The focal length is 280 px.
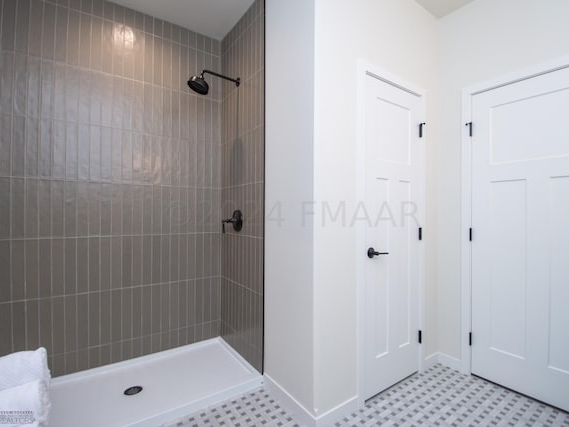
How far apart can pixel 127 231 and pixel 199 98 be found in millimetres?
1316

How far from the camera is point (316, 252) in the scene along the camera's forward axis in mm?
1535

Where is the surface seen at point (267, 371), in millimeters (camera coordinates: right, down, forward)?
(-116, 1106, 1935)

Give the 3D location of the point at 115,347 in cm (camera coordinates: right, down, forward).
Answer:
(-131, 104, 218)

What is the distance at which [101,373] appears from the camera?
2.10m

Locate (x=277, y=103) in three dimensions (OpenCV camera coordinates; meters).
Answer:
(-0.04, -0.73, 1.83)

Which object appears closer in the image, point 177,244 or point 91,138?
point 91,138

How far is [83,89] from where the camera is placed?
205 cm

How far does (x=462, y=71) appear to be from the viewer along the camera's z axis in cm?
209

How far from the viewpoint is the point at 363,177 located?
1.72m

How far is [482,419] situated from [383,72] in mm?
2210

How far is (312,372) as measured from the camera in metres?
1.54

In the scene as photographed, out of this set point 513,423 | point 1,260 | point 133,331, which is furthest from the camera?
point 133,331

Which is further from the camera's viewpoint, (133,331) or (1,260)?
(133,331)

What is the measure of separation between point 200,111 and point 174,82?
30cm

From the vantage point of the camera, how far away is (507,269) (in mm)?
1849

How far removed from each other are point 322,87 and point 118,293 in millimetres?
2117

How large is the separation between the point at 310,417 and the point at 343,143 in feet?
5.17

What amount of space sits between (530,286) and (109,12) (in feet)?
11.8

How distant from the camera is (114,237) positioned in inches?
85.5

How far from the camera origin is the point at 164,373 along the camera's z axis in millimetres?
2105

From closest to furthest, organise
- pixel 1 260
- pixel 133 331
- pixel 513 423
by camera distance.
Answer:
pixel 513 423 < pixel 1 260 < pixel 133 331

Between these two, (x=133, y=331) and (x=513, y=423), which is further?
(x=133, y=331)
